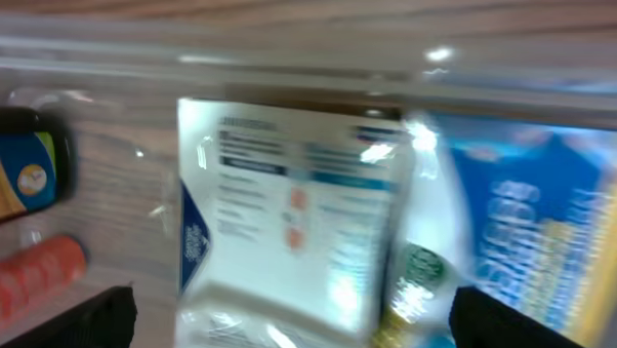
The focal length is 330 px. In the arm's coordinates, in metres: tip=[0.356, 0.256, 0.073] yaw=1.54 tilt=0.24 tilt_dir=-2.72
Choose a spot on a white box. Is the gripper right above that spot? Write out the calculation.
White box: pixel (291, 226)
Where the gripper would land: (296, 259)
Offset right in the picture: about -0.001 m
Offset up in the picture: about 0.013 m
Picture right, in the arm's axes = (cos(yaw), sin(yaw)) = (cos(1.54), sin(1.54)) = (0.031, 1.000)
Picture up, in the arm's axes = (-sin(yaw), cos(yaw)) = (-1.000, 0.031)
Move = offset right * picture right + offset up * picture up = -0.001 * (0.031, 1.000) + 0.013 * (-1.000, 0.031) = (-0.013, -0.001) m
New position = tip + move = (0.356, 0.256) + (-0.013, -0.001) = (0.343, 0.255) m
Distance to move = sqrt((-0.013)^2 + (-0.001)^2) = 0.013 m
Lined up (within 0.02 m)? 0.013 < 0.02, so yes
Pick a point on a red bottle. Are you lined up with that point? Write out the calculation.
Red bottle: pixel (25, 282)
Where the gripper would land: (296, 259)
Offset right in the picture: about -0.129 m
Offset up in the picture: about -0.026 m
Picture right, in the arm's axes = (cos(yaw), sin(yaw)) = (cos(1.54), sin(1.54)) = (0.031, 1.000)
Picture up, in the arm's axes = (-sin(yaw), cos(yaw)) = (-1.000, 0.031)
Move = offset right * picture right + offset up * picture up = -0.129 * (0.031, 1.000) + (-0.026) * (-1.000, 0.031) = (0.022, -0.130) m
New position = tip + move = (0.356, 0.256) + (0.022, -0.130) = (0.378, 0.126) m
Distance to move = sqrt(0.022^2 + (-0.130)^2) = 0.132 m
Lined up (within 0.02 m)? 0.132 >= 0.02, so no
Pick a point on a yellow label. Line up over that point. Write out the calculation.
Yellow label: pixel (0, 175)
Where the gripper would land: (296, 259)
Offset right in the picture: about -0.135 m
Offset up in the picture: about 0.025 m
Picture right, in the arm's axes = (cos(yaw), sin(yaw)) = (cos(1.54), sin(1.54)) = (0.031, 1.000)
Picture up, in the arm's axes = (-sin(yaw), cos(yaw)) = (-1.000, 0.031)
Move = offset right * picture right + offset up * picture up = -0.135 * (0.031, 1.000) + 0.025 * (-1.000, 0.031) = (-0.029, -0.134) m
New position = tip + move = (0.356, 0.256) + (-0.029, -0.134) = (0.327, 0.122) m
Distance to move = sqrt((-0.029)^2 + (-0.134)^2) = 0.137 m
Lined up before the move (within 0.02 m)? 0.137 >= 0.02, so no
